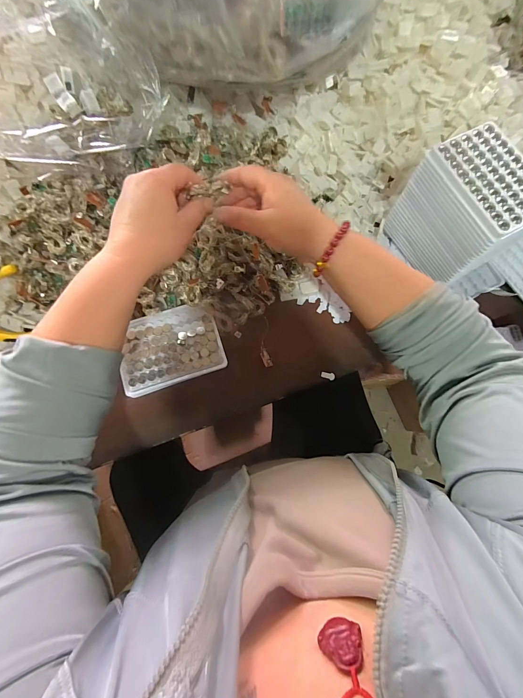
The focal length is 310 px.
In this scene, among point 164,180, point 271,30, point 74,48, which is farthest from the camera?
point 74,48

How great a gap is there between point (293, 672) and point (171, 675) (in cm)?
6.7

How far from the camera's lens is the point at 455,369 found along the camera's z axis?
281 millimetres

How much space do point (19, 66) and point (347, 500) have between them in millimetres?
635

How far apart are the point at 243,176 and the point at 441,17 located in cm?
40.4

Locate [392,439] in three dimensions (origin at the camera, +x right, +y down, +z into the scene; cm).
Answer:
(23.4, 16.0, 54.5)

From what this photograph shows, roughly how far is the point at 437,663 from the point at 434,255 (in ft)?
1.292

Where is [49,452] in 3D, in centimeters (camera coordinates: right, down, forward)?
(-16.0, 7.8, 23.7)

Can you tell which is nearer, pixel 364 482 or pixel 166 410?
pixel 364 482

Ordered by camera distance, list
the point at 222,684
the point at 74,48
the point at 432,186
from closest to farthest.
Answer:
1. the point at 222,684
2. the point at 432,186
3. the point at 74,48

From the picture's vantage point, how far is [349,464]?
315mm

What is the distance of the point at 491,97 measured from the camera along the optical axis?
43.1 cm

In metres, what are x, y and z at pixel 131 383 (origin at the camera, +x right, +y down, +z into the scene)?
(-0.160, 0.042, 0.381)

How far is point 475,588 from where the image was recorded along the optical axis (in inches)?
6.79

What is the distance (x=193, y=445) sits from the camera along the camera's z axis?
3.080ft

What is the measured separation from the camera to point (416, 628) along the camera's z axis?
150 millimetres

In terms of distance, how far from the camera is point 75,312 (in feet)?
0.808

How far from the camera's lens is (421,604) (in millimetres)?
156

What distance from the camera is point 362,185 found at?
43.7 centimetres

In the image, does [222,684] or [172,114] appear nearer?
[222,684]

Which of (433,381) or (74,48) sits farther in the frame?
(74,48)

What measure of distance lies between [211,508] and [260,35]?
463mm

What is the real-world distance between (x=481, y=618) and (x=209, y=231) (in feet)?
1.346
